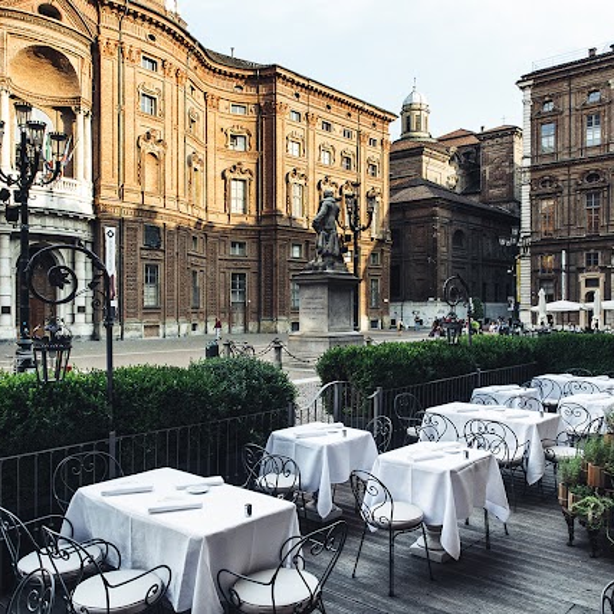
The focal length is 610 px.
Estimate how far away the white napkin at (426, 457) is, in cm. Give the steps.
Edges: (413, 460), (443, 454)
Physical size ≈ 32.5 cm
Size in the image = √((443 - 413)² + (460 - 454)²) = 31 px
Depth = focal length · physical size / size in the image = 610 · 32.5 / 31 = 639.5 cm
